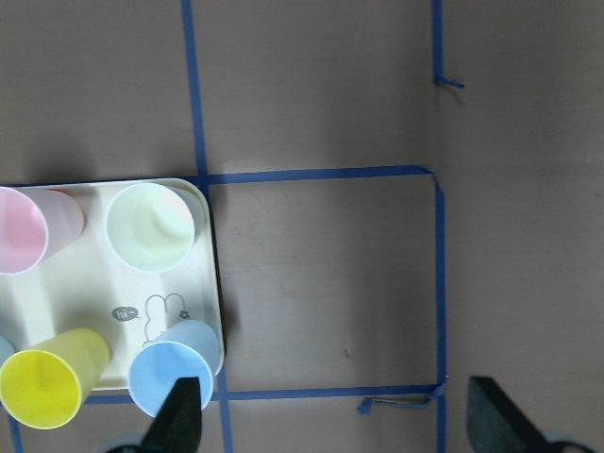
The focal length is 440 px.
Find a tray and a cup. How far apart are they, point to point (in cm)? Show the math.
Tray: pixel (80, 287), depth ≈ 46.4 cm
Cup: pixel (47, 379), depth ≈ 43.7 cm
Gap in the image plane ≈ 9.2 cm
Depth gap = 46.4 - 43.7 = 2.7 cm
Straight-line distance = sqrt(gap in the image plane^2 + depth gap^2) = sqrt(9.2^2 + 2.7^2) = 9.6 cm
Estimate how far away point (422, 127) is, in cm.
43.5
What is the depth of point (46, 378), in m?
0.437
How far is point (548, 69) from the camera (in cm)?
42.6
